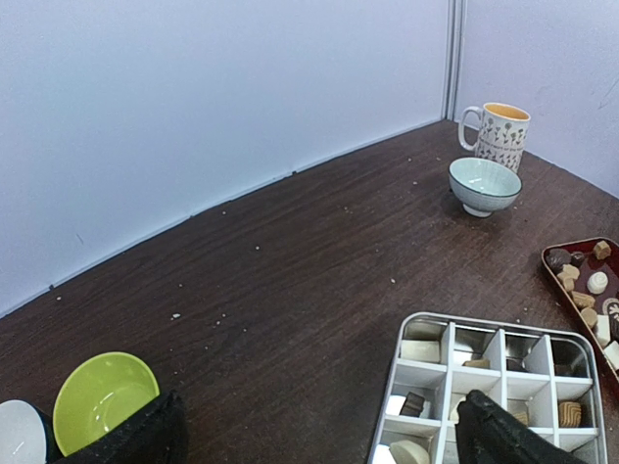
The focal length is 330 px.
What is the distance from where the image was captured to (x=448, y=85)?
757 mm

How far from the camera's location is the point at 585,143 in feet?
1.70

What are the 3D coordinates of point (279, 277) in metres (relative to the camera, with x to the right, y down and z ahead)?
(-0.035, 0.054, 0.385)

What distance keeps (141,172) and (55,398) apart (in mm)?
333

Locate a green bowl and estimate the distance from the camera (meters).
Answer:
(99, 394), 0.246 meters

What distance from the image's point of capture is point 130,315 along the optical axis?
1.157 feet

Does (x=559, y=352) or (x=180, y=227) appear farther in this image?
(x=180, y=227)

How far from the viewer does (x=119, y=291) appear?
0.39 metres

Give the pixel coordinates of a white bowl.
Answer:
(17, 434)

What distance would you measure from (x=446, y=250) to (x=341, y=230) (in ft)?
0.47

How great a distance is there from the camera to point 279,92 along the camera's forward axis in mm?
520

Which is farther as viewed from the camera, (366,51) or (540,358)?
(366,51)

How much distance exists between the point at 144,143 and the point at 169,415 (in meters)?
0.44

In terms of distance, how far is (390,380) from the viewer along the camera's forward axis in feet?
0.72

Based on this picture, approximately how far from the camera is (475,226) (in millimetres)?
428

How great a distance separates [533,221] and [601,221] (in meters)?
0.16

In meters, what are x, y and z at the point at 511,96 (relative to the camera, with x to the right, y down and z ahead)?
(0.476, -0.326, 0.635)

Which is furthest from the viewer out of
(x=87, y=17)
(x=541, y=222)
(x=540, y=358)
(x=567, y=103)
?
(x=567, y=103)

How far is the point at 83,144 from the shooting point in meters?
0.38
